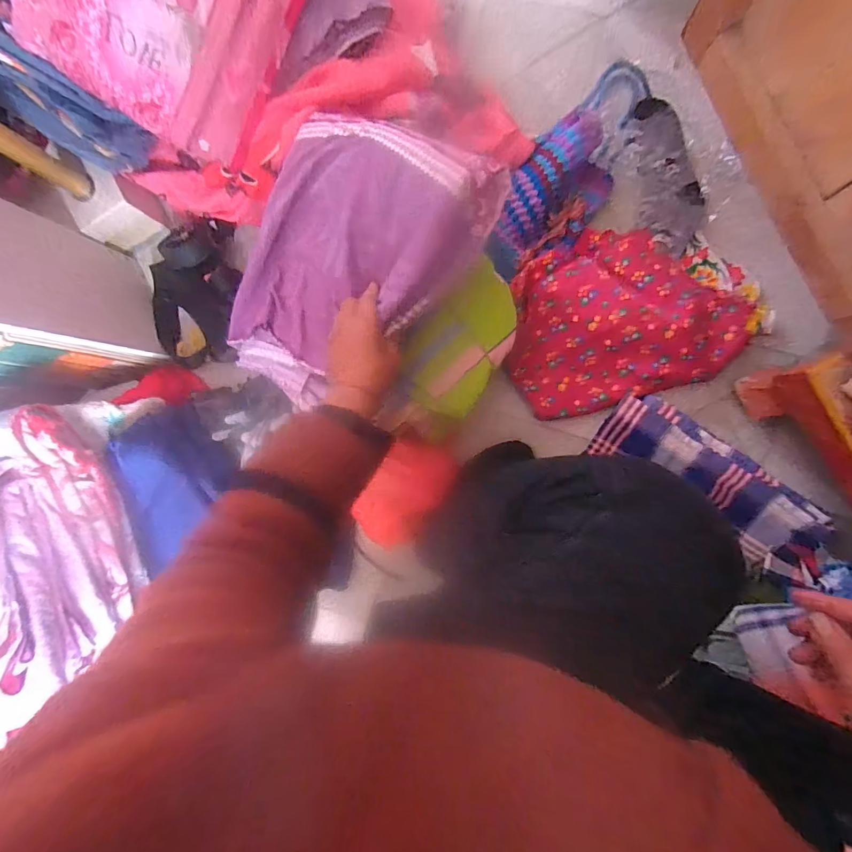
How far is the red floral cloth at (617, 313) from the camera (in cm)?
60.5
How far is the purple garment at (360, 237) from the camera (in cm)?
50.9
